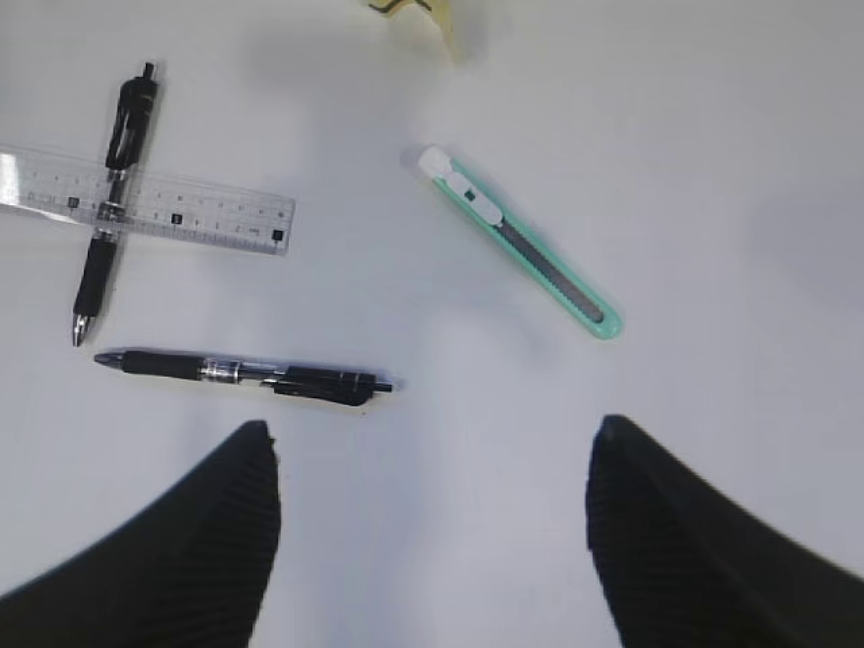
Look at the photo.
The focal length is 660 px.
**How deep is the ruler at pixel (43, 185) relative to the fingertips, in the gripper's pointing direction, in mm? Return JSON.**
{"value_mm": 242}

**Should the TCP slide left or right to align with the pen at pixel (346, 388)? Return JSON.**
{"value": "left"}

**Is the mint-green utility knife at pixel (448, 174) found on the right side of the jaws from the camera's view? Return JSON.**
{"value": true}

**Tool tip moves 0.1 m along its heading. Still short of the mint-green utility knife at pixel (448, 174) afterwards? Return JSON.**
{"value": true}

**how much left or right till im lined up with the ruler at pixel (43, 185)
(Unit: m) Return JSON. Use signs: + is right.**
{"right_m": -0.193}

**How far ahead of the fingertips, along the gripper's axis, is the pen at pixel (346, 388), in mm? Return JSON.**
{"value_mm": 173}

